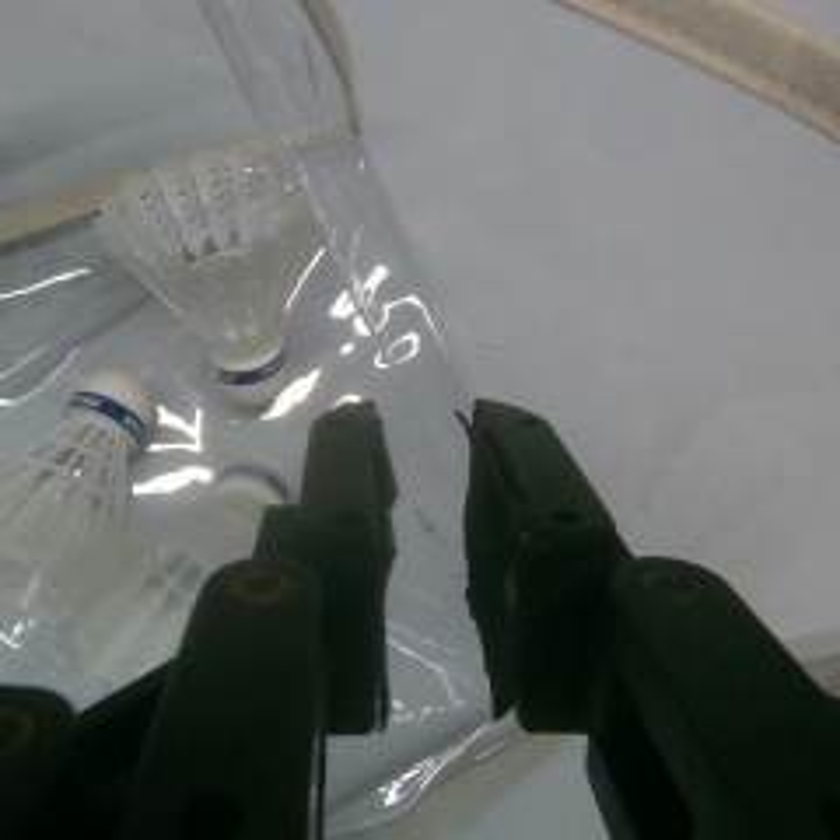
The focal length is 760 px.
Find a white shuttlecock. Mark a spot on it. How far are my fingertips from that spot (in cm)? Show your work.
Where the fingertips would meet: pixel (416, 470), depth ≈ 11.4 cm
White shuttlecock: pixel (208, 229), depth ≈ 21.2 cm
Forward = object depth − fingertip depth = 21.2 − 11.4 = 9.8 cm
Right of the fingertips ≈ -5.0 cm
Down from the fingertips ≈ -6.1 cm
Total distance = √(forward² + right² + down²) = √(9.8² + (-5.0)² + (-6.1)²) = 12.6 cm
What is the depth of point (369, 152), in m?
0.30
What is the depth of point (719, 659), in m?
0.06
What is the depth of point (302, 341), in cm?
28.2
